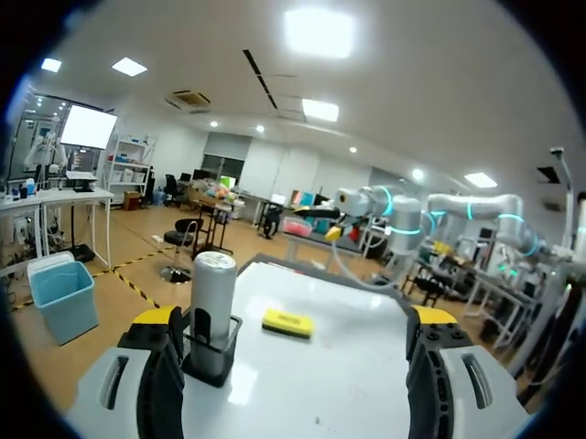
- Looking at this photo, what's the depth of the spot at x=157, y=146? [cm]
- roughly 368 centimeters
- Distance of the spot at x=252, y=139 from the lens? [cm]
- roughly 485 centimeters
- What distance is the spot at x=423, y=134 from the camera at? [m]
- roughly 2.43 meters
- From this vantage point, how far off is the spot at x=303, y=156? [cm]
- roughly 482 centimeters
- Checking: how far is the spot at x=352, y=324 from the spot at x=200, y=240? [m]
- roughly 2.67 meters
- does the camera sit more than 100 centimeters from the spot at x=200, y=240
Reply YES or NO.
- YES
